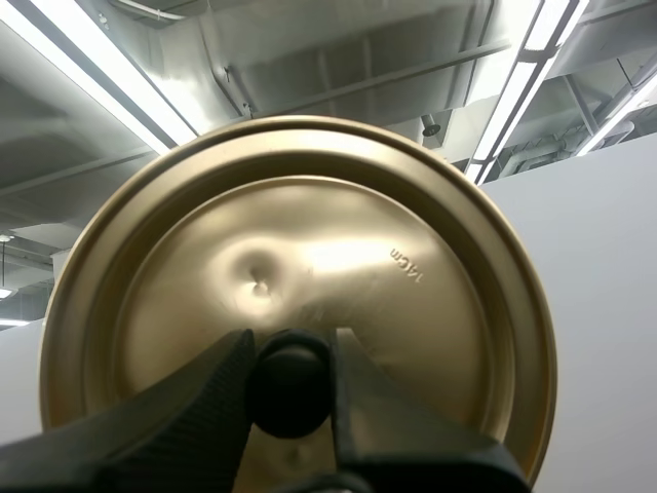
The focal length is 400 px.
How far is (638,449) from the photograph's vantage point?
1.253 ft

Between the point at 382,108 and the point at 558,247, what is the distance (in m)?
2.209

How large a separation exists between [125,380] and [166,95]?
7.333ft

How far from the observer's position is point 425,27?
1919 mm

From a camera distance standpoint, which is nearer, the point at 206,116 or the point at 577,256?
the point at 577,256

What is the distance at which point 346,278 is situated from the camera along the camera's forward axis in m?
0.151

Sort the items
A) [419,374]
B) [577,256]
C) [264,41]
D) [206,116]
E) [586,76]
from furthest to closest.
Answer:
1. [586,76]
2. [206,116]
3. [264,41]
4. [577,256]
5. [419,374]

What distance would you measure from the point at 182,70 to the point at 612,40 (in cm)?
238.8

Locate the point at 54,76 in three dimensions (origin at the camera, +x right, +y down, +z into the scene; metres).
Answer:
(-1.268, -0.763, 1.784)

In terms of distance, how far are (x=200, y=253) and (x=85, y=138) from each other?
2.518 meters

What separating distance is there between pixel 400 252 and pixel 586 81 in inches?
173.43

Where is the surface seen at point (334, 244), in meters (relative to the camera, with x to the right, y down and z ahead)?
(-0.001, 0.000, 0.153)

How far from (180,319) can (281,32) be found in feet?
6.554

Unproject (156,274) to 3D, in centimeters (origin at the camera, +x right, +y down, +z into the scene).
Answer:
(-6.8, 1.1, 15.2)

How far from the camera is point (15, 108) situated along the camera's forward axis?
193.1 cm

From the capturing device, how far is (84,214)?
9.894ft

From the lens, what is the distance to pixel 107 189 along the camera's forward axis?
8.963ft

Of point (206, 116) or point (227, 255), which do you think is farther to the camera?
point (206, 116)

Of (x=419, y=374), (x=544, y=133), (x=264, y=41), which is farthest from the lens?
(x=544, y=133)

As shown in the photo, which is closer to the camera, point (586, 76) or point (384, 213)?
point (384, 213)

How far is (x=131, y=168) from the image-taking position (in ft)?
8.365

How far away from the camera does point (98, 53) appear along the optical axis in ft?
5.001

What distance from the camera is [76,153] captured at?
231.0cm
